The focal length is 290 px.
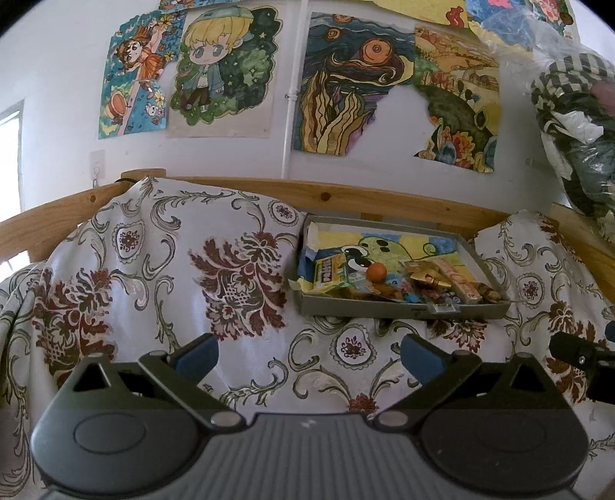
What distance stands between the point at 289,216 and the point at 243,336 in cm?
25.5

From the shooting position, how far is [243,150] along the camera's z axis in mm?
613

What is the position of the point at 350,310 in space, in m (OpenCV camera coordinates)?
(0.057, 0.062, 0.400)

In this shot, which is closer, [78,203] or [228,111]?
[78,203]

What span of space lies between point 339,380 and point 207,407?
28.6 cm

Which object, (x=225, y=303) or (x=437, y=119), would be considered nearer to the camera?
(x=225, y=303)

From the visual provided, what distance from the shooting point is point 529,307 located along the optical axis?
401 millimetres

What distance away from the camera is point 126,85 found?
0.527m

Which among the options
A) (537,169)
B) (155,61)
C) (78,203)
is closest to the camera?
(78,203)

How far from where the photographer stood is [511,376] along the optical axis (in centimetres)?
6.8

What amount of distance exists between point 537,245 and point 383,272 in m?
0.347

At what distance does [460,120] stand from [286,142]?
0.440 m

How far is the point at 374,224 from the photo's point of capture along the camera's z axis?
60.0 centimetres

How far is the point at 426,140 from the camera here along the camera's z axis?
60.4cm

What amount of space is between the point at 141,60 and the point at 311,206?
2.042 feet

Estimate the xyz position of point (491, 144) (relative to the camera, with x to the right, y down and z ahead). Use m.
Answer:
(0.482, -0.326, 0.595)

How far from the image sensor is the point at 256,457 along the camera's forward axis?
4.7cm

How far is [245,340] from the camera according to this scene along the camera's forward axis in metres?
0.348

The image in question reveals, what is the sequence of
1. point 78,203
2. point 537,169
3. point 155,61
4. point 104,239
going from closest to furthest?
point 104,239 < point 78,203 < point 155,61 < point 537,169

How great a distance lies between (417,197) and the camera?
59.1 cm

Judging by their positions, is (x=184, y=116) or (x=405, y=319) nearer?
(x=405, y=319)

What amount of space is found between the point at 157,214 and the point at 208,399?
0.385 meters

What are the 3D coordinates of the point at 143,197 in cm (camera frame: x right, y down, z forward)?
(-27.3, -11.6, 40.1)
